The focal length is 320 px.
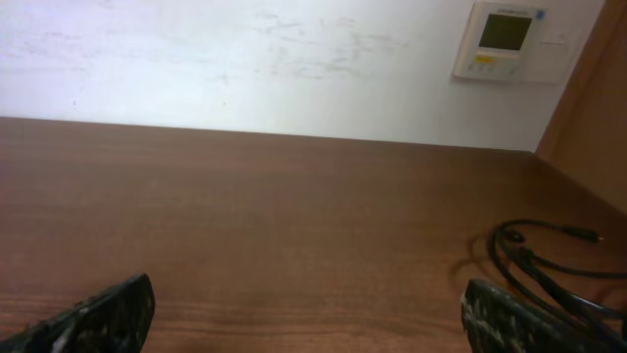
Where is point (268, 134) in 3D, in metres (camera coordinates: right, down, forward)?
(-0.080, -0.079, 0.613)

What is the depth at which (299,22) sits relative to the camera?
528mm

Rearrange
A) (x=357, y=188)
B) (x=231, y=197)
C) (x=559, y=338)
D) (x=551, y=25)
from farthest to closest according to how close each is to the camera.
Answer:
(x=551, y=25), (x=357, y=188), (x=231, y=197), (x=559, y=338)

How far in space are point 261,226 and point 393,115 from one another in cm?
37.8

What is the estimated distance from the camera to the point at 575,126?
1.989 ft

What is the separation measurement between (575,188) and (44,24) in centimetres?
93.4

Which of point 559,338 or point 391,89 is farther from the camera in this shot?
point 391,89

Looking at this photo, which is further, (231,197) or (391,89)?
(391,89)

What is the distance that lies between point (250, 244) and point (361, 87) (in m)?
0.377

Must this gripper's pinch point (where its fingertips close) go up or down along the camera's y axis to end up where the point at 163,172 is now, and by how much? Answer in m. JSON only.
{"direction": "up", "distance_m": 0.040}

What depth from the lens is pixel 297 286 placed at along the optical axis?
1.009ft

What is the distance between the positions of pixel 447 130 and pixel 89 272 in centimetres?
63.3

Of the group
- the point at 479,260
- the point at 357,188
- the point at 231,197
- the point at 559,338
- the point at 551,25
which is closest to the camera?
the point at 559,338

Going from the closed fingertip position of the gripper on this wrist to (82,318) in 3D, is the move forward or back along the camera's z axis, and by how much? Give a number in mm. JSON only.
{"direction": "back", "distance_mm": 29}

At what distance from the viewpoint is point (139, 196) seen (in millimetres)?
402

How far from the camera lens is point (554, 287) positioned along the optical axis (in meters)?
0.339

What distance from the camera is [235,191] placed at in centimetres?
43.5

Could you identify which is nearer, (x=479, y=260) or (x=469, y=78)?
(x=479, y=260)

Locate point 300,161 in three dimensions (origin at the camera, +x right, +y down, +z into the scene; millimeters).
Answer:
(-17, -24, 534)

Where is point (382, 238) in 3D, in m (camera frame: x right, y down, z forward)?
(0.087, 0.076, 0.384)

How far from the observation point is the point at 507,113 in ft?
2.115

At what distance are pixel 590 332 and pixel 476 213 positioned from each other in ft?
0.607

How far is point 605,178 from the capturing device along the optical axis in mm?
540

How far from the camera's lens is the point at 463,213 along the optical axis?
0.452 metres

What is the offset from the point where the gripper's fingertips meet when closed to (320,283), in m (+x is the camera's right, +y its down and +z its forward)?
(0.010, 0.072, 0.218)

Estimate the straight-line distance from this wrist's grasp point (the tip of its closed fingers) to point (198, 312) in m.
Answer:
0.218

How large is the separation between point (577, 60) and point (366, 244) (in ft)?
1.898
